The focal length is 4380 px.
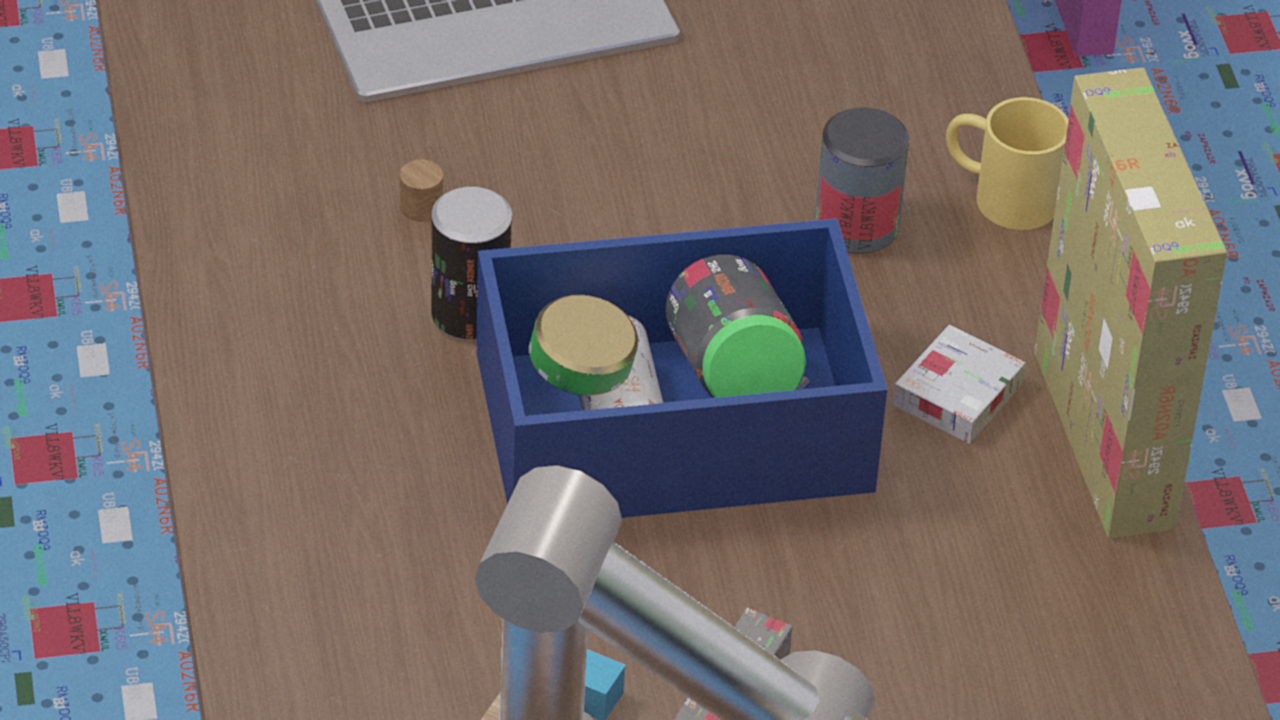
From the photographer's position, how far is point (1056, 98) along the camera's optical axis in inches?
202.95

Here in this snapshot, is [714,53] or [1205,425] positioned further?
[1205,425]

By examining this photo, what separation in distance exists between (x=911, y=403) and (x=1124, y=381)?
241 mm

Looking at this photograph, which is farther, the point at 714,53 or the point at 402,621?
the point at 714,53

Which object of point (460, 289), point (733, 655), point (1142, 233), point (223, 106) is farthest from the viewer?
point (223, 106)

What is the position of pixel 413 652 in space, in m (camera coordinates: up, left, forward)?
(-0.229, 0.177, 3.428)

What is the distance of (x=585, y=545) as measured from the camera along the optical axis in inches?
116.96

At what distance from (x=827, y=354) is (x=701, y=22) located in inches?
17.32

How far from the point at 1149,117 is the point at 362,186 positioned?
0.739 meters

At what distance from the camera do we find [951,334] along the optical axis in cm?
366.3

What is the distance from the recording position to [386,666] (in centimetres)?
341.6

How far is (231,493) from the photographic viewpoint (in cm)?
354.0

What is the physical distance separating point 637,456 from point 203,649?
14.83 inches

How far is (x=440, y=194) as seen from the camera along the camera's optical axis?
3.765 m

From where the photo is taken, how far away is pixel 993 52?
3959 millimetres

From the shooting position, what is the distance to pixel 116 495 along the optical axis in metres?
4.648

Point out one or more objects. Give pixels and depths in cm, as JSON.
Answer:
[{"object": "mug", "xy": [1016, 161], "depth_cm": 374.1}, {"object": "can", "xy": [456, 254], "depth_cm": 360.0}]

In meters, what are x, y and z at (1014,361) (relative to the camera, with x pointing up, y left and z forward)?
(-0.001, -0.312, 3.643)
